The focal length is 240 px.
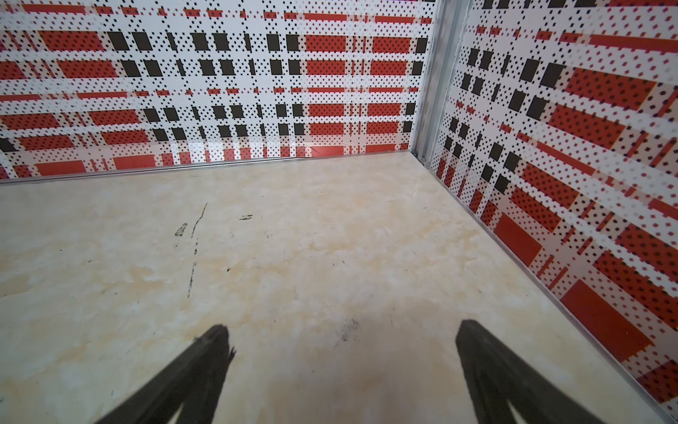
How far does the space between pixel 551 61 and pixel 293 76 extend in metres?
0.363

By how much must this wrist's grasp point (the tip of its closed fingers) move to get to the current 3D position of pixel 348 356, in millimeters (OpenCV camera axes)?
(5, 61, 98)

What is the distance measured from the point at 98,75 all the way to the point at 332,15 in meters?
0.374

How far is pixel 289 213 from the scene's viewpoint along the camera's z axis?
0.331 meters

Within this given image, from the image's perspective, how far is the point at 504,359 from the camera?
0.238ft

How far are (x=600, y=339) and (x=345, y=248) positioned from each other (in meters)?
0.277

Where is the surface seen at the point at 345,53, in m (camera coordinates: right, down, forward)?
(0.008, -0.253, 0.416)

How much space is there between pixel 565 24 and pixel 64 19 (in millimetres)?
623

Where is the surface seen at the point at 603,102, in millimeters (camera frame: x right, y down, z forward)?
(254, -96, 229)

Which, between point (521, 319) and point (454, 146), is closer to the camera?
point (521, 319)

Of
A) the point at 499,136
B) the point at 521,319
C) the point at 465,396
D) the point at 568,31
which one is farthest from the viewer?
the point at 499,136

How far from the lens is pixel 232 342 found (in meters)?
0.198

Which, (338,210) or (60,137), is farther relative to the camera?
(60,137)

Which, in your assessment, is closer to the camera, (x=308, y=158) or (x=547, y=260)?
(x=547, y=260)

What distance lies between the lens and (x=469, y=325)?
90 mm

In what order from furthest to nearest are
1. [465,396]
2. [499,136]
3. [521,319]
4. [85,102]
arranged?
[85,102]
[499,136]
[521,319]
[465,396]

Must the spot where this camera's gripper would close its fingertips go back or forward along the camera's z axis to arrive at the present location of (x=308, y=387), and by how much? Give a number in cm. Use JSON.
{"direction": "forward", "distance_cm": 8.1}

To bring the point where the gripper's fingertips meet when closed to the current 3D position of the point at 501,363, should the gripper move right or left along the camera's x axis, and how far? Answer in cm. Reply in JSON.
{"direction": "right", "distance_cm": 4.8}

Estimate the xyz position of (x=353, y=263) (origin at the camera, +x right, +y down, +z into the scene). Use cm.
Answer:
(1.5, 5.7, 26.7)

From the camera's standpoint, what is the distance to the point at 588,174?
24.6 cm

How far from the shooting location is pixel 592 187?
24.3 centimetres

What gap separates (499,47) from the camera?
329 millimetres

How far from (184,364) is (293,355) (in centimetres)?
13.7

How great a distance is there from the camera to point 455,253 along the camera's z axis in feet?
0.937

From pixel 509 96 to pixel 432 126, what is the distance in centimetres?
16.7

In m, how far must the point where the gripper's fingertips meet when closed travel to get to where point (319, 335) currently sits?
0.123

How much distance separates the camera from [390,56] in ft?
1.415
